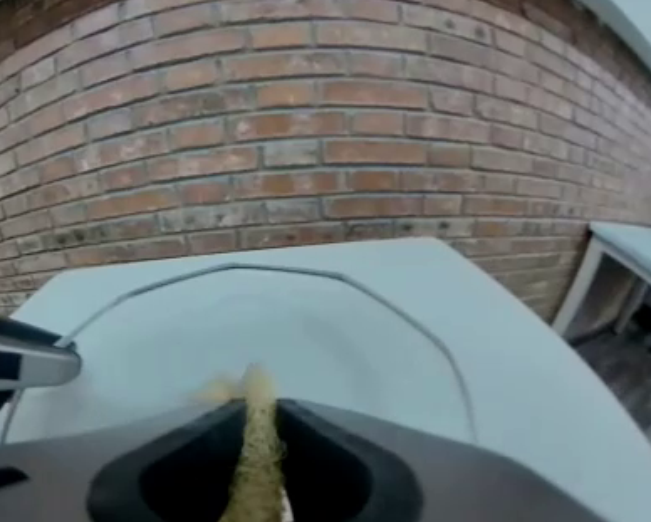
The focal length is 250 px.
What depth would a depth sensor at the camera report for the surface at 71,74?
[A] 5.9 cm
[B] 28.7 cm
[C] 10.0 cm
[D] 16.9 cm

[B] 28.7 cm

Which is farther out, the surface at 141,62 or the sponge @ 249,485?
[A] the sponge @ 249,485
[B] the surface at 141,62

[B] the surface at 141,62

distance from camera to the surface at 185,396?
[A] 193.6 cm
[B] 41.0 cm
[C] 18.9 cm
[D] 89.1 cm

[C] 18.9 cm

